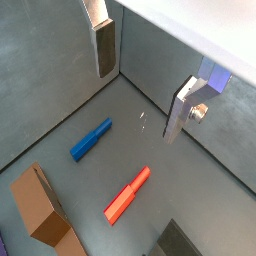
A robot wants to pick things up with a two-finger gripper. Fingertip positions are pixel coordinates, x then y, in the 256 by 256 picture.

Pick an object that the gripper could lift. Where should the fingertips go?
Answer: [[78, 136], [96, 157]]

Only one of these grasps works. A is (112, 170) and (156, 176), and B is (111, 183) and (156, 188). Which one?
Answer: B

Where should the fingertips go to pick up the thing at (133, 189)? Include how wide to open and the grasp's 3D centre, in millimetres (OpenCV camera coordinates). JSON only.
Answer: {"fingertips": [[120, 182], [137, 206]], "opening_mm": 45, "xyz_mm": [7, 89, 284]}

